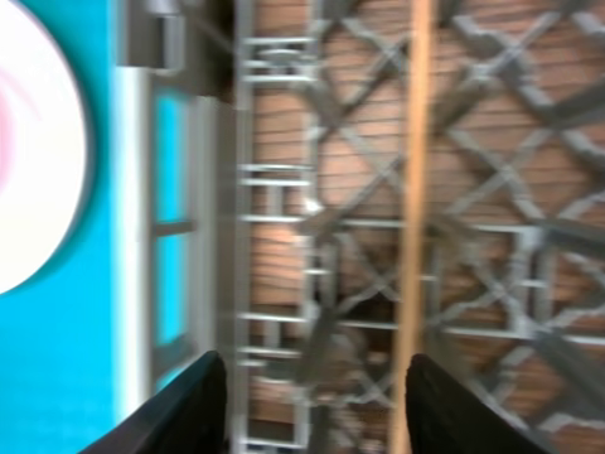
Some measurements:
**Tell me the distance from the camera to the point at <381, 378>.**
223 mm

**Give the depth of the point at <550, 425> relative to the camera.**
203 mm

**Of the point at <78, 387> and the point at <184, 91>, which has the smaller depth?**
The point at <184, 91>

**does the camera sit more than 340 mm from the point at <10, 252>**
No

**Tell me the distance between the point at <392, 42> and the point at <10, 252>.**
247 mm

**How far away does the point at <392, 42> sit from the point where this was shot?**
210 mm

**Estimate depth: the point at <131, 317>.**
140 mm

